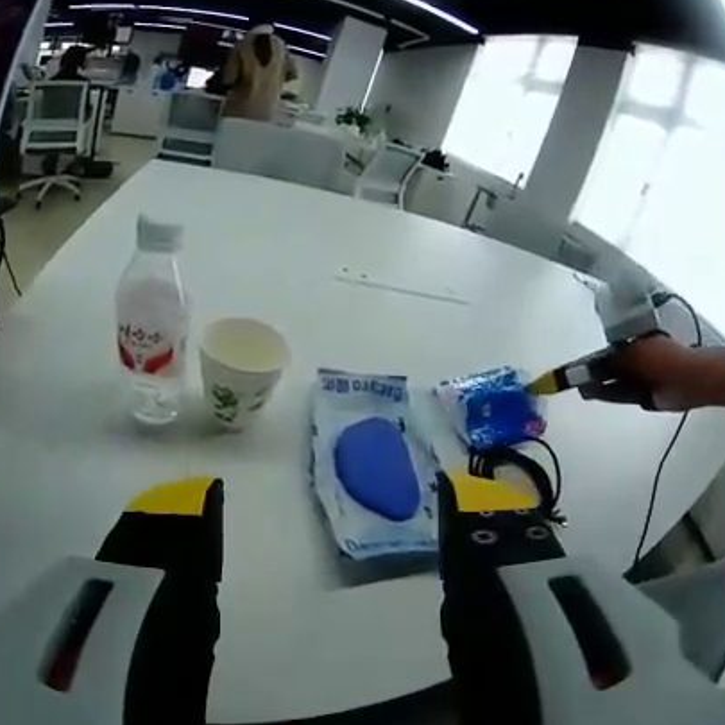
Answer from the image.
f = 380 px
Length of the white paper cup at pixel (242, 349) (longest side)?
Somewhere around 9.1 centimetres.

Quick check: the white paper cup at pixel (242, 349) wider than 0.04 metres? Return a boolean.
true

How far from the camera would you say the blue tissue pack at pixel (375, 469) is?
Depth: 31.1 centimetres.

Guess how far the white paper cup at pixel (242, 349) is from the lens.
31.0 centimetres, roughly.

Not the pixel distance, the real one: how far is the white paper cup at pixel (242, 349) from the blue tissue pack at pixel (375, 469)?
Best guess: 15.5 centimetres.

